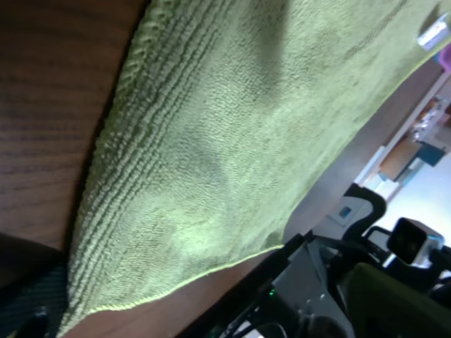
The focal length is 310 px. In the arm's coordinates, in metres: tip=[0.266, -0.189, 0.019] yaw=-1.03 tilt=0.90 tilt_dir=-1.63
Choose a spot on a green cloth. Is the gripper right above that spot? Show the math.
Green cloth: at (258, 78)
Spot straight below the gripper: (139, 216)
Gap right in the image ≈ 0.062 m
Gap up in the image ≈ 0.026 m
Image right, in the arm's axes = (cos(yaw), sin(yaw)) = (cos(-1.03), sin(-1.03)) = (0.515, -0.857)
Image up, in the arm's axes = (-sin(yaw), cos(yaw)) = (0.857, 0.515)
Move = gap right * image right + gap up * image up = 0.062 * (0.515, -0.857) + 0.026 * (0.857, 0.515) = (0.054, -0.040) m
New position = tip + move = (0.266, -0.189) + (0.054, -0.040) = (0.320, -0.229) m
Distance to move = sqrt(0.054^2 + (-0.040)^2) = 0.067 m
Lined up (within 0.02 m)? 0.067 >= 0.02, so no
